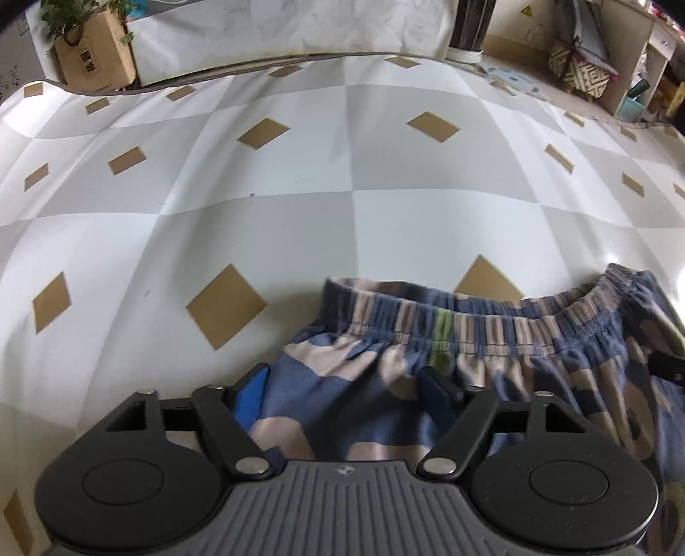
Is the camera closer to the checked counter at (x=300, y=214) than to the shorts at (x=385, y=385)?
No.
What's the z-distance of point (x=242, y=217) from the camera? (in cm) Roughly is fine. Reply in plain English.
Point (x=242, y=217) is at a depth of 23cm.
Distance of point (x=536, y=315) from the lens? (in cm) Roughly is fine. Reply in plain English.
From where the picture was taken, point (x=536, y=315) is about 18cm away.
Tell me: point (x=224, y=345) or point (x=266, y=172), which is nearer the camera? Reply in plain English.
When point (x=224, y=345) and point (x=266, y=172) are compared by distance to the camera, the closer is point (x=224, y=345).
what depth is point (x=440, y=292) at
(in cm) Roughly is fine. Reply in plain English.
From the lens, point (x=440, y=292) is about 18cm away.
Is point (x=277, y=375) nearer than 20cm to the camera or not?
Yes.
